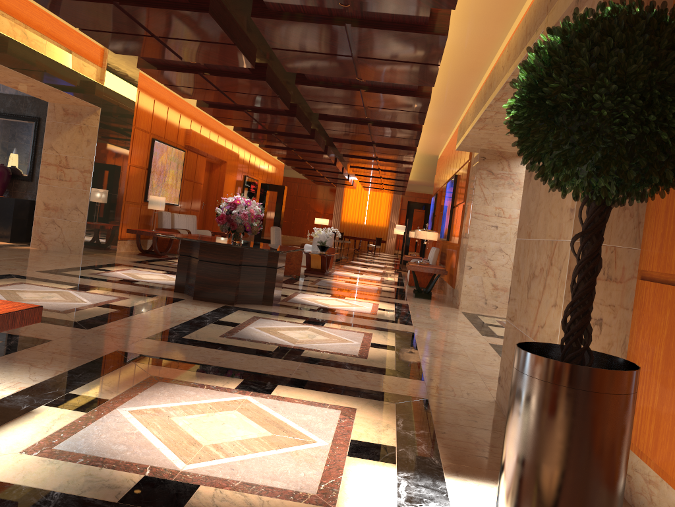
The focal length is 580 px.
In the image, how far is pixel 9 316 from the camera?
2.65 metres

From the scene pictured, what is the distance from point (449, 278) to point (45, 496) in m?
10.1

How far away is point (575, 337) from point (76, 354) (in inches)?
134

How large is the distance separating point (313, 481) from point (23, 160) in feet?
38.4

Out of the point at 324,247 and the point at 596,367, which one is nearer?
the point at 596,367

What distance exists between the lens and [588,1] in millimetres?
3200

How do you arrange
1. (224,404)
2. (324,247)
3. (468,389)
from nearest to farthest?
(224,404)
(468,389)
(324,247)

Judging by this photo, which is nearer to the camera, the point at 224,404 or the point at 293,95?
the point at 224,404

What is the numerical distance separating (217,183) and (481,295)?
11127 millimetres

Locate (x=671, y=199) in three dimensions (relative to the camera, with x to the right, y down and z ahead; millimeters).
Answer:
(1505, -140, 2632)

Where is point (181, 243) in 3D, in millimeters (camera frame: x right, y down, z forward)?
(-2031, 180, 7611)

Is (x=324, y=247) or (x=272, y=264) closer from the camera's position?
(x=272, y=264)

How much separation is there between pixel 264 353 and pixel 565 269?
2.68 meters

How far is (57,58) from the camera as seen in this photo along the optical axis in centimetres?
947

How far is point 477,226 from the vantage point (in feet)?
32.3

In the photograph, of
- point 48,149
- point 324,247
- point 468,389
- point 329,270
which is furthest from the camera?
point 329,270

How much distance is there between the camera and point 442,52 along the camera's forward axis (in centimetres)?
679

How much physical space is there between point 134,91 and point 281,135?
4204mm

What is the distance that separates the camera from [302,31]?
6684 mm

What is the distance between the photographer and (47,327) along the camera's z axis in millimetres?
4764

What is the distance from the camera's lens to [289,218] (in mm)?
35094

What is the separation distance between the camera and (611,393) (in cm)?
177

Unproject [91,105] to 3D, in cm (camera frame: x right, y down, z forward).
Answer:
(-451, -227, 1069)
